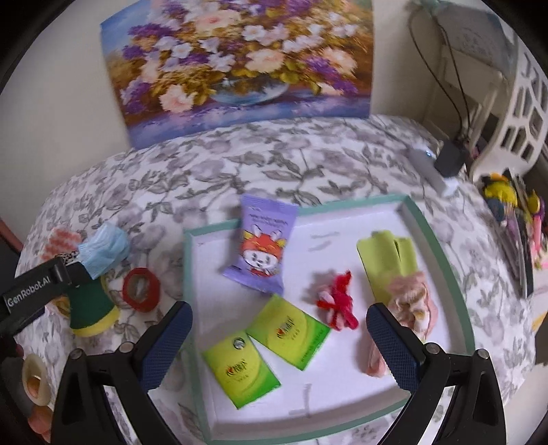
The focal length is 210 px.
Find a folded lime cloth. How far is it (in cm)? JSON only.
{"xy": [387, 260], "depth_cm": 21.9}
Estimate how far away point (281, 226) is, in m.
0.22
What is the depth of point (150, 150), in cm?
39.8
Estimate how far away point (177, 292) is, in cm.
22.3
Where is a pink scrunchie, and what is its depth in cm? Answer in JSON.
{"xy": [411, 298], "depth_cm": 15.6}
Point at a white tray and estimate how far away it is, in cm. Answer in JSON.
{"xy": [354, 245], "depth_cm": 24.2}
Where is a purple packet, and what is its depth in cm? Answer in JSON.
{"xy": [262, 246], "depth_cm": 20.8}
